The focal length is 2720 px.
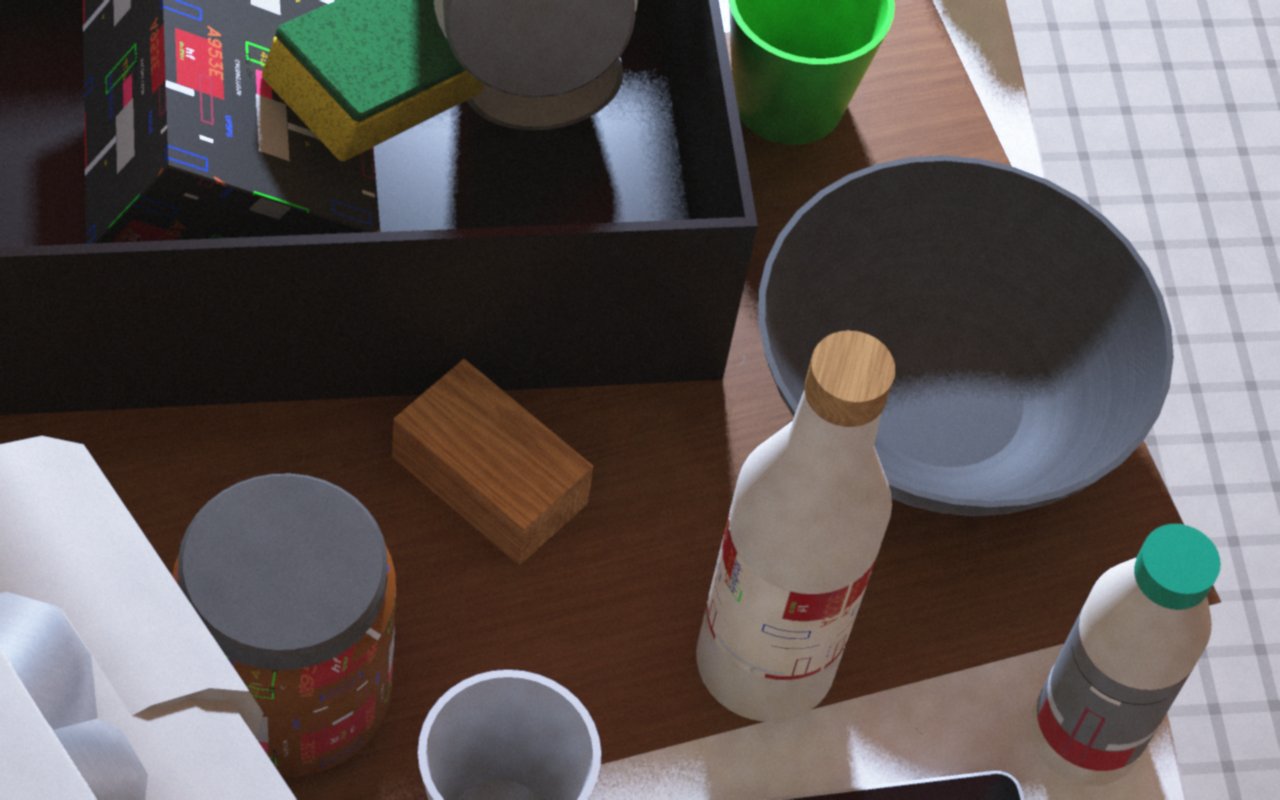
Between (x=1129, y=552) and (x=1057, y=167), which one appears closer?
(x=1129, y=552)

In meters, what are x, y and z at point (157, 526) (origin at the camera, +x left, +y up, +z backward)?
(0.207, -0.054, -1.164)

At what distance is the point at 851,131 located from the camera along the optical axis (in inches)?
51.70

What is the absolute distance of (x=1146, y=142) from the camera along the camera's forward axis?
2121 mm

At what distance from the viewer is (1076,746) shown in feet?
3.664

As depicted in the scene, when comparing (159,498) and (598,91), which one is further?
(598,91)

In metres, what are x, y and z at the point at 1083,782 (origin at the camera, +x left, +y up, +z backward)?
(-0.186, -0.160, -1.139)

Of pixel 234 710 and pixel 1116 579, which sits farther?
pixel 1116 579

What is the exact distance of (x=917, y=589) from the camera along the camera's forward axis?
46.57 inches

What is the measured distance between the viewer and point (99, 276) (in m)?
1.105

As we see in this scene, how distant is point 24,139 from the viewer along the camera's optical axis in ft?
4.137

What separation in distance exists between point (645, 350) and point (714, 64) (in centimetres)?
12.9

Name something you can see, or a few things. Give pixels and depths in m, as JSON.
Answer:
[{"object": "cup", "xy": [796, 84], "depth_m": 1.253}, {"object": "bowl", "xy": [976, 327], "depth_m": 1.253}]

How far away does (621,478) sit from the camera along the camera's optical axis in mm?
1198

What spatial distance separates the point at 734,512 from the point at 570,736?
0.363 ft

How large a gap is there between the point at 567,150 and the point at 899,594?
0.272 meters

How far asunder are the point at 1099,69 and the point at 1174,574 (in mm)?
1194

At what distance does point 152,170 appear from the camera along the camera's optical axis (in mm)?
1131
